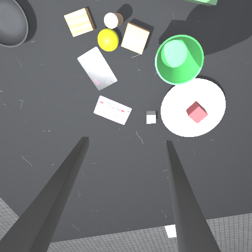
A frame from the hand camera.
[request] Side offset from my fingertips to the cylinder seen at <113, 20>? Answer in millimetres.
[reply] 37 mm left
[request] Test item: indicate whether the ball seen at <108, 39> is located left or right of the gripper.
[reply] left
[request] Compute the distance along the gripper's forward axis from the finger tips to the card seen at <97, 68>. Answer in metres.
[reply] about 0.311 m
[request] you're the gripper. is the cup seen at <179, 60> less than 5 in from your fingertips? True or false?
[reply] false
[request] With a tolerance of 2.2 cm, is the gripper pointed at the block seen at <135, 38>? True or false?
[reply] false
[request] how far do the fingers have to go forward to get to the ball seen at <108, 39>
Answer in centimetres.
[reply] about 26.9 cm
